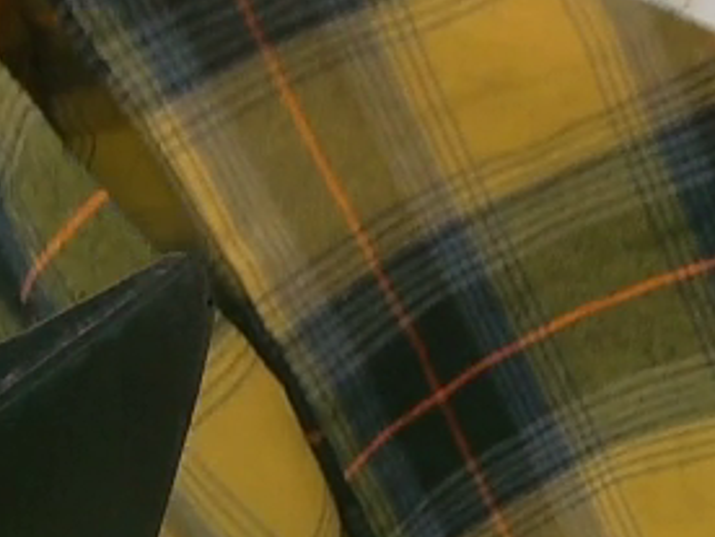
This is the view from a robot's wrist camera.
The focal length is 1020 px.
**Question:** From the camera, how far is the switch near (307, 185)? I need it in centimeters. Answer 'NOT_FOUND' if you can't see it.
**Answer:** NOT_FOUND

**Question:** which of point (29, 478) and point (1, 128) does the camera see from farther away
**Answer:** point (1, 128)

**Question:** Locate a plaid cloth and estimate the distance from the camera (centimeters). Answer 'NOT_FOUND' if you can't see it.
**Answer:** (444, 188), 24.4 cm

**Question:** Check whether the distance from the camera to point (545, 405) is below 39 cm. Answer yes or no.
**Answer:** yes

